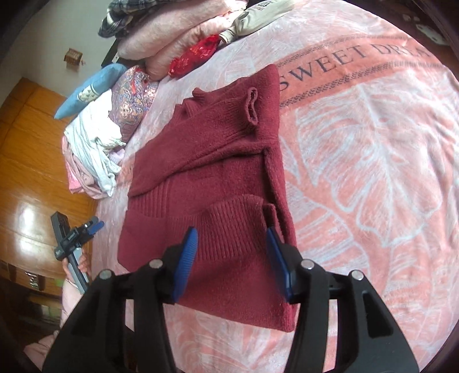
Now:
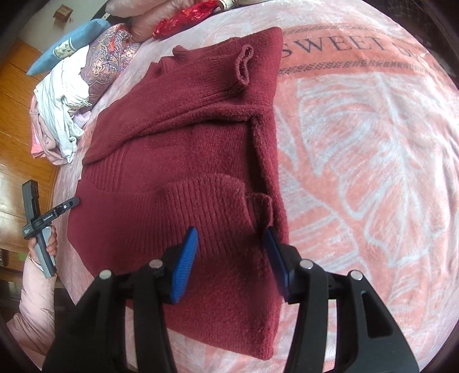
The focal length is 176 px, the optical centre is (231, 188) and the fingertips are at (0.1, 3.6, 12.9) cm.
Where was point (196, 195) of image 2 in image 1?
[231, 211]
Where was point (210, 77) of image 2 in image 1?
[228, 119]
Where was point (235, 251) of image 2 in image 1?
[261, 248]
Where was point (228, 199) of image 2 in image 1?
[252, 211]
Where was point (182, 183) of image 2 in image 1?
[220, 204]
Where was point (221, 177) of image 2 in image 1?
[247, 196]
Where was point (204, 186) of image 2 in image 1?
[236, 204]
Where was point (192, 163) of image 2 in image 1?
[225, 188]
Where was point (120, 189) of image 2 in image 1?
[169, 215]
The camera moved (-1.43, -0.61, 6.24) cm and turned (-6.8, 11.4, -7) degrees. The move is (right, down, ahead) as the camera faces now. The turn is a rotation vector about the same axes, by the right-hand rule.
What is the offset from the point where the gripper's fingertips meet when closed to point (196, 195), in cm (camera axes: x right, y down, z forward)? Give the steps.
In image 1: (231, 211)
Lens distortion: small
With the camera's turn undone = (231, 211) rotated by (6.8, -11.4, 7) degrees = (194, 188)
Disparity in y = 188 - 195 = -7 px, too small to triangulate
Estimated depth ~ 15.2 cm
Right of the camera = (x - centre x) * depth / focal length = (196 - 231) * 15.2 / 176 = -3.0 cm
Down from the camera = (y - centre y) * depth / focal length = (195 - 188) * 15.2 / 176 = 0.6 cm
From the fingertips = (right, down, depth) - fingertips = (-3.0, 0.6, 15.2) - (0.1, 3.6, 12.9) = (-3.1, -3.0, 2.3) cm
Would closing now pinch that exact spot? no
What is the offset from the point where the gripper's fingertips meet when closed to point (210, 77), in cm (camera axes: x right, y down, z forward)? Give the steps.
In image 1: (228, 119)
Lens distortion: too large to triangulate
Estimated depth ~ 19.2 cm
Right of the camera ~ -2.7 cm
Down from the camera ~ -14.1 cm
From the fingertips = (right, down, depth) - fingertips = (-2.7, -14.1, 19.2) - (0.1, 3.6, 12.9) = (-2.8, -17.7, 6.3) cm
Would closing now pinch that exact spot? no
